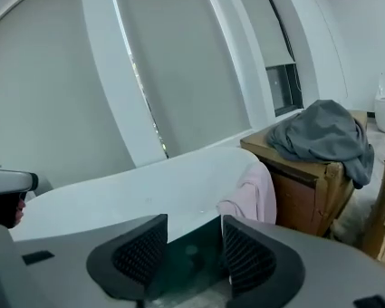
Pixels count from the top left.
Find the real distance, not the image one, between the pink cloth at x=253, y=192 and the spot at pixel x=191, y=42. Give it in cm.
Roughly 109.0 centimetres in a straight line.
Estimate how far from the lens the pink cloth at x=253, y=192 is. Give it in cm.
Around 37.4 centimetres.
What depth does the camera see the spot at pixel x=266, y=32 at, in cm?
About 98.8 centimetres from the camera.
What's the depth of the spot at pixel x=285, y=207 in this frame, in cm?
The camera is 49.0 centimetres from the spot at pixel x=285, y=207.
